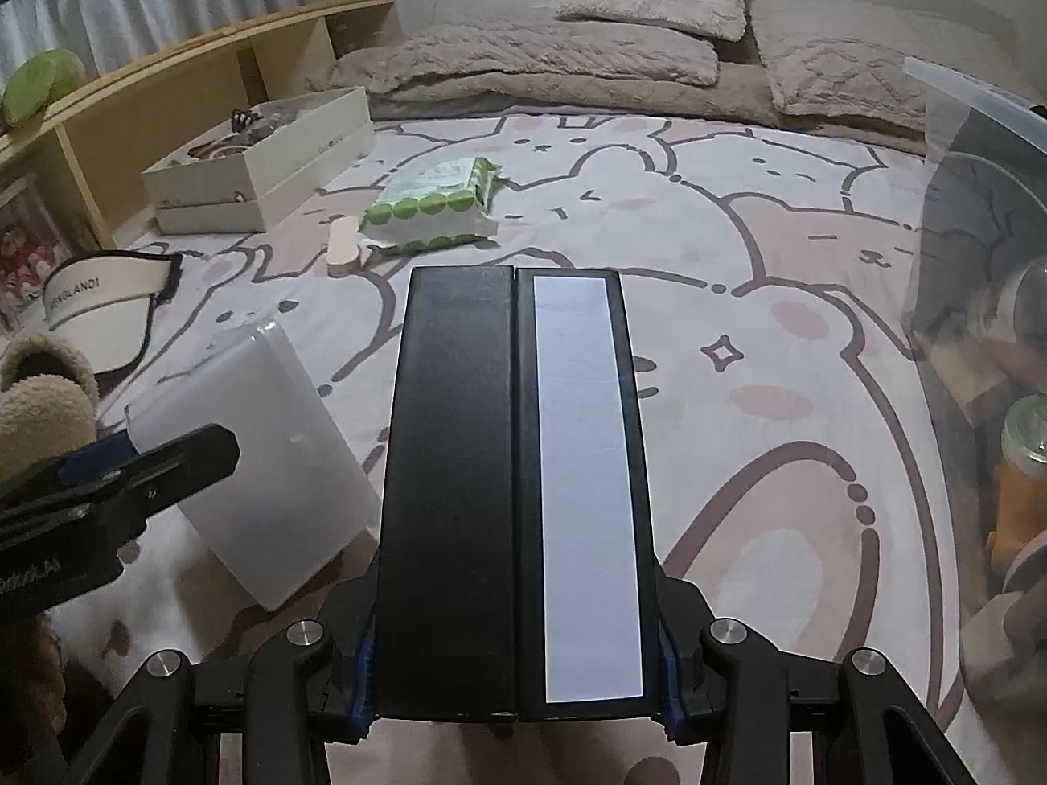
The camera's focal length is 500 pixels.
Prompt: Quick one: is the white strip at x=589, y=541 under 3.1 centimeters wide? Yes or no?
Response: yes

